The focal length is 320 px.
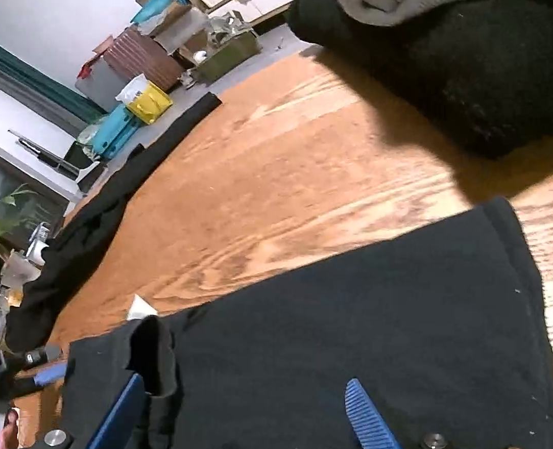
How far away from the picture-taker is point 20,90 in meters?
1.958

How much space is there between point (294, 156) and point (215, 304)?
16.4 cm

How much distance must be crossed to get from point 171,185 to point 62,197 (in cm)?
245.8

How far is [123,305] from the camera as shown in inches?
12.94

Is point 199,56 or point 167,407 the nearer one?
point 167,407

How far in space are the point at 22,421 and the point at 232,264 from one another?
51.9 cm

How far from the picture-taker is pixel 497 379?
115 millimetres

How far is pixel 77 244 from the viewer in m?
0.440

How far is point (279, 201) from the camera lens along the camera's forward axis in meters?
0.283

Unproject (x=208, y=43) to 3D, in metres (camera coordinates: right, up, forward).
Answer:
(-0.400, 1.227, 1.803)

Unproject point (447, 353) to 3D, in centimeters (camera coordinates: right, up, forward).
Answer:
(9.2, -6.2, 13.7)

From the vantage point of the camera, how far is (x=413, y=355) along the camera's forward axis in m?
0.145

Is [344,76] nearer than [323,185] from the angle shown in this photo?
No

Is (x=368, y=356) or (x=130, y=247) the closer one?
(x=368, y=356)

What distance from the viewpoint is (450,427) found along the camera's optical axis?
0.111 metres

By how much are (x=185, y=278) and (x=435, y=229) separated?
226mm

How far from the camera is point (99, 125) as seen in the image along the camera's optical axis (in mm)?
2269

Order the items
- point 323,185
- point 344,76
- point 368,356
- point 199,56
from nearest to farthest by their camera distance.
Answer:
1. point 368,356
2. point 323,185
3. point 344,76
4. point 199,56

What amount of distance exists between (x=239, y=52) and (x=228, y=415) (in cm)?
202.0

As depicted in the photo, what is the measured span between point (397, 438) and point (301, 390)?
10.6 centimetres

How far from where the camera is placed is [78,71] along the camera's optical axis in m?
2.219

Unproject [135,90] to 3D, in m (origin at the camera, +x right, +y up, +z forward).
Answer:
(-0.968, 1.022, 1.969)

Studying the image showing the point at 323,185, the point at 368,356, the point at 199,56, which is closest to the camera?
the point at 368,356
